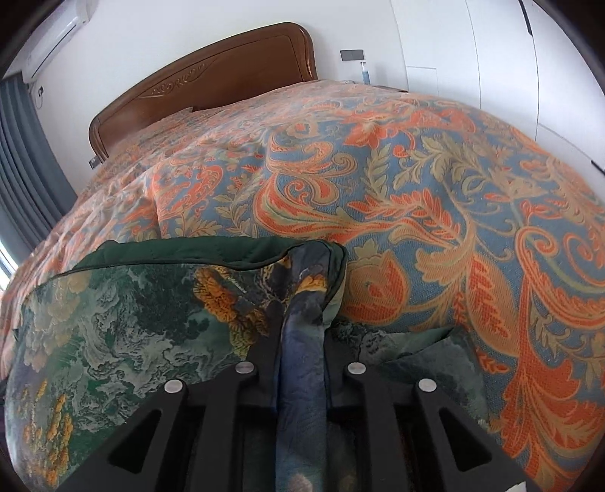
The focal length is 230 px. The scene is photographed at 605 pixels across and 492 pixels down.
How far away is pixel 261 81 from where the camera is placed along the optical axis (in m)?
1.094

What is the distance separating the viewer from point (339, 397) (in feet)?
0.210

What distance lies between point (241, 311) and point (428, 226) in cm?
11.5

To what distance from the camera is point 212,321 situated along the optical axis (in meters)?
0.115

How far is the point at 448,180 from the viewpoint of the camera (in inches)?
5.11

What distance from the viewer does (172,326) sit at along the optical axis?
111mm

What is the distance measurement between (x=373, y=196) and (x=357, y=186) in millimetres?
14

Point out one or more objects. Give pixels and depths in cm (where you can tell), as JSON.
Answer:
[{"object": "brown wooden headboard", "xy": [208, 79], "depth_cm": 102.2}, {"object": "air conditioner", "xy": [56, 34]}]

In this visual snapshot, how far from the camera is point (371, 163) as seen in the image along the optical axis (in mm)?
166

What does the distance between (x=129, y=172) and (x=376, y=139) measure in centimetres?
66.6

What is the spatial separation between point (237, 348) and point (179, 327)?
0.034 metres

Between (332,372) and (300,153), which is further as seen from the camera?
(300,153)

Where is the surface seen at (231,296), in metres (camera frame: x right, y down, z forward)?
(-0.036, 0.021, 0.121)

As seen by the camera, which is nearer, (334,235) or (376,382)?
(376,382)

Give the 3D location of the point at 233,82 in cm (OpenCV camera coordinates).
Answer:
(-38.9, -105.9, 106.7)

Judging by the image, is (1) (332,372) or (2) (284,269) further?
(2) (284,269)

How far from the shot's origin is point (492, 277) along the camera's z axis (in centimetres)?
8.3

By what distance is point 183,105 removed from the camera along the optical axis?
1086 millimetres
